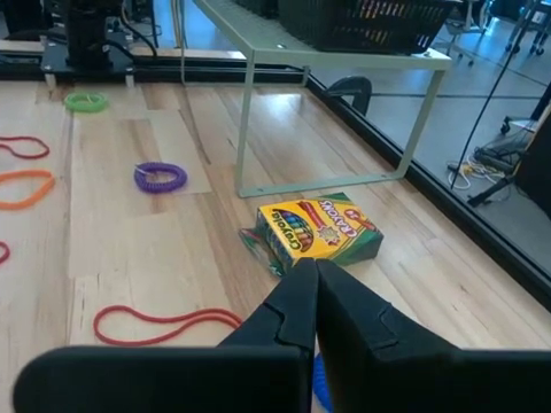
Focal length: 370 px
[request] I want to know how far the surface at (280, 306) is from the surface at (440, 189).
(A) 418 millimetres
(B) 194 millimetres
(C) 90 millimetres
[reply] (A) 418 millimetres
[request] how about the surface at (165, 389), is it farther than 20 millimetres from the camera
(A) No
(B) Yes
[reply] (B) Yes
[request] What distance is the surface at (358, 306) from the camera at?
(A) 129 millimetres
(B) 73 millimetres
[reply] (B) 73 millimetres
[request] Let me check the distance from the surface at (179, 140) to the surface at (274, 169).
(A) 128 millimetres
(B) 81 millimetres
[reply] (A) 128 millimetres
